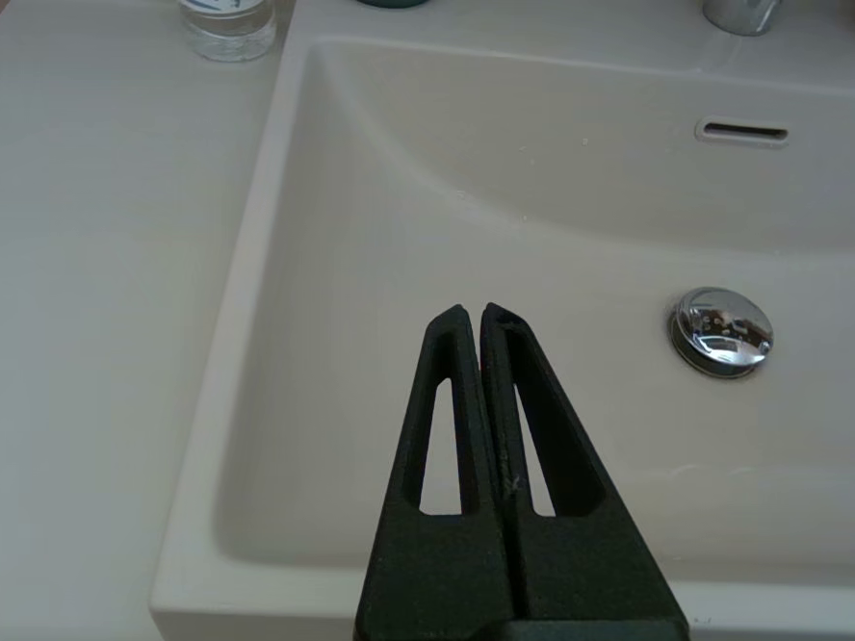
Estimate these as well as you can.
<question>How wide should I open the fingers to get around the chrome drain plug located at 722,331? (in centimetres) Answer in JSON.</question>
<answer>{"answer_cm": 7.0}</answer>
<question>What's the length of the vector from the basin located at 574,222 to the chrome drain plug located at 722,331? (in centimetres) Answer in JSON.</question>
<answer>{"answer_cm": 13.0}</answer>
